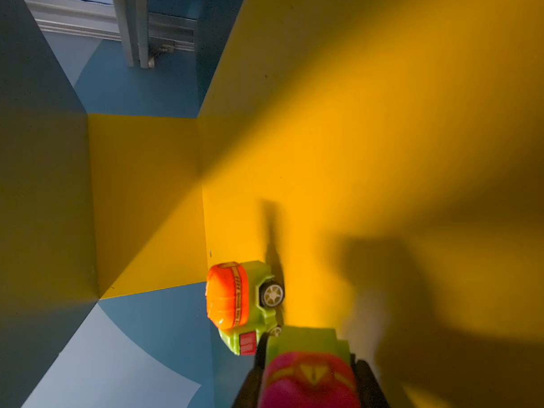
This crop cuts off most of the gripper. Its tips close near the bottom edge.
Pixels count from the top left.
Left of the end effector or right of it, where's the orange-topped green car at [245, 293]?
left

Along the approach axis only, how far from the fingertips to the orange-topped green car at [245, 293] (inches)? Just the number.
2.2

